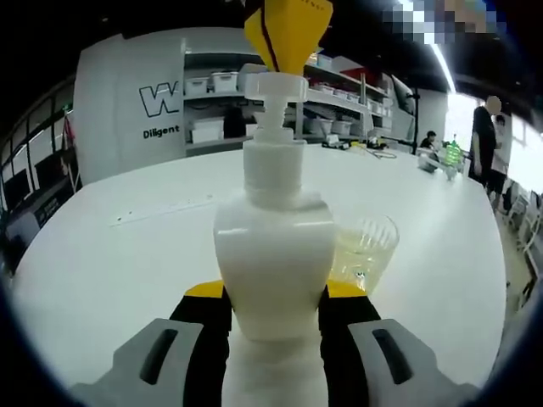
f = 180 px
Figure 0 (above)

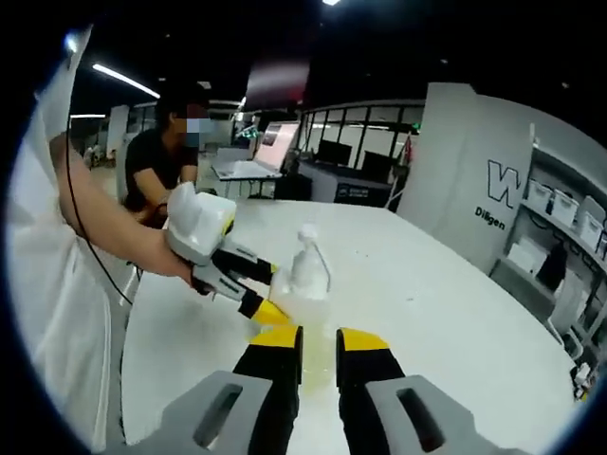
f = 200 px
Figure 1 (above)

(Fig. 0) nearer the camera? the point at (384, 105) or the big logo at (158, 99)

the big logo at (158, 99)

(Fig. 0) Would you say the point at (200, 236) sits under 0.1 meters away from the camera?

No

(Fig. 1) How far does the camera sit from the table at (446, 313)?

It's roughly 0.41 meters from the lens.

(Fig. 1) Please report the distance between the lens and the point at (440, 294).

Close to 0.49 meters.

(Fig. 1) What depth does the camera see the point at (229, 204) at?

About 0.21 meters from the camera.

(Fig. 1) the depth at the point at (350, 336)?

0.09 meters from the camera.

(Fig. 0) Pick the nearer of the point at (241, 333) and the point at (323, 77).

Going with the point at (241, 333).

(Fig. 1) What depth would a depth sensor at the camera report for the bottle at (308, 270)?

0.23 meters, roughly.

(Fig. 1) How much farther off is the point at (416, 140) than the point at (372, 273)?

1.92 meters farther.

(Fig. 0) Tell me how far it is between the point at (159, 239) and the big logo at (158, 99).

Best guess: 2.60 meters.

